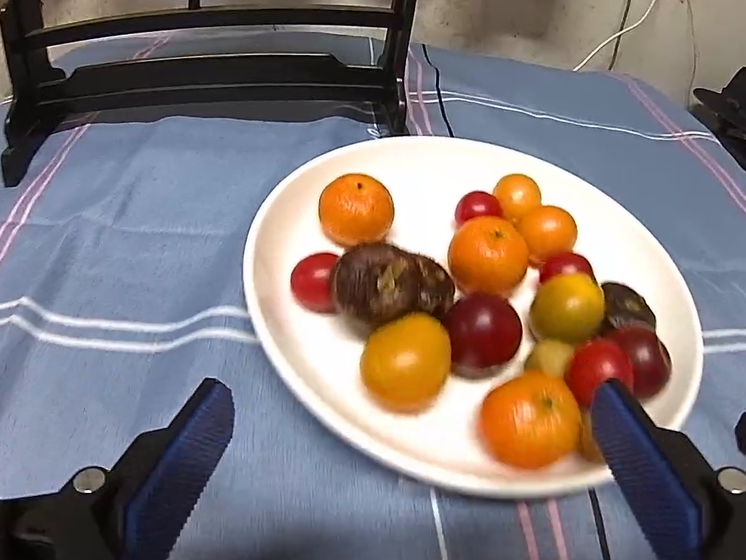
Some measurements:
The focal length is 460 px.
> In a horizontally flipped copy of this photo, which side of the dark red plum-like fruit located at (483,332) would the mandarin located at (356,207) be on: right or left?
right
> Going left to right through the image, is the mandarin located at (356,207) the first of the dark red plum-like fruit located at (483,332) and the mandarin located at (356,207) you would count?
yes
